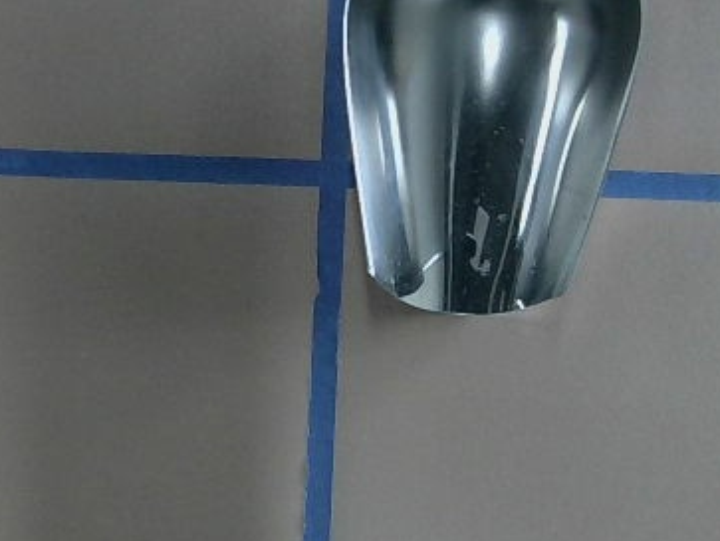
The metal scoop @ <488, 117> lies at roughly 30.6 centimetres from the camera.
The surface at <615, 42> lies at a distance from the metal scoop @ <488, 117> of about 4.7 centimetres.
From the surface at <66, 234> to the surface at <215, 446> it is 9.7 centimetres.
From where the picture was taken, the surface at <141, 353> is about 34.2 centimetres away.
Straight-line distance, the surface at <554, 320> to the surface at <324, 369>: 8.7 centimetres.
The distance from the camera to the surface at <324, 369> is 34.1 centimetres.
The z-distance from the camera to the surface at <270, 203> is 34.1 centimetres.
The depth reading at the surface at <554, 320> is 34.0 centimetres.
